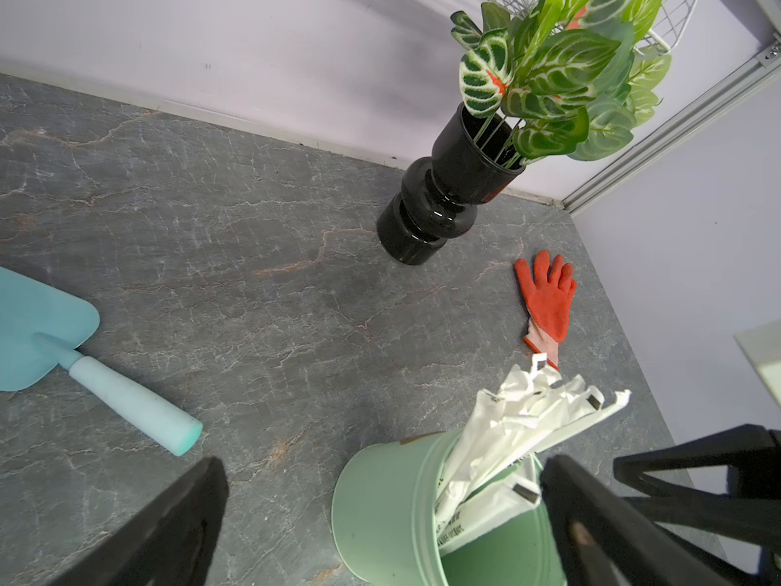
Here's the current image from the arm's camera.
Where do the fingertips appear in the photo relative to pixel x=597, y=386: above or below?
Below.
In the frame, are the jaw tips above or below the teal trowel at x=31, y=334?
Below.
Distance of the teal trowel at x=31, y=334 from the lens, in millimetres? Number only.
245
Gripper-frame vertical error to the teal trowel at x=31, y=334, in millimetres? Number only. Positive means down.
51
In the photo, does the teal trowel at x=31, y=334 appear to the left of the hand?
Yes.
